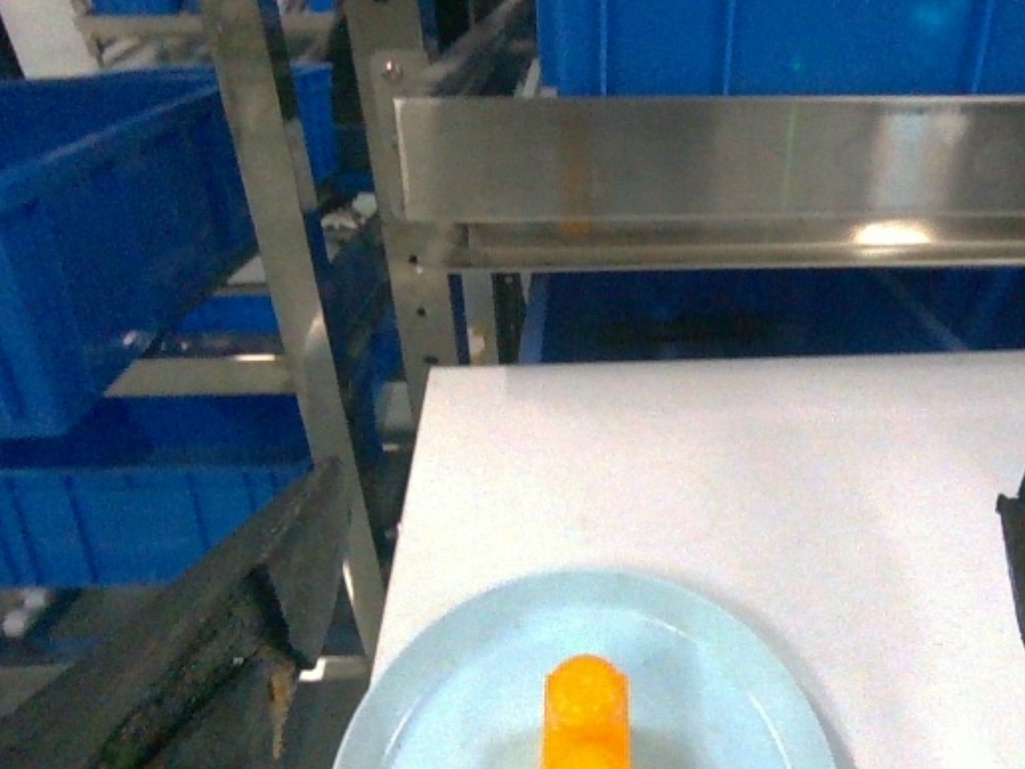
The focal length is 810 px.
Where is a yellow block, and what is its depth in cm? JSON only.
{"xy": [589, 722], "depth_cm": 26.7}
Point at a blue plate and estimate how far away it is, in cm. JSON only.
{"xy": [445, 710], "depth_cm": 32.5}
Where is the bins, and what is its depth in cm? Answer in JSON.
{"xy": [66, 254], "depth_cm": 52.2}
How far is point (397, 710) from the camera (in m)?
0.321
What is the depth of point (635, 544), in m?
0.401
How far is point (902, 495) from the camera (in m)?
0.428
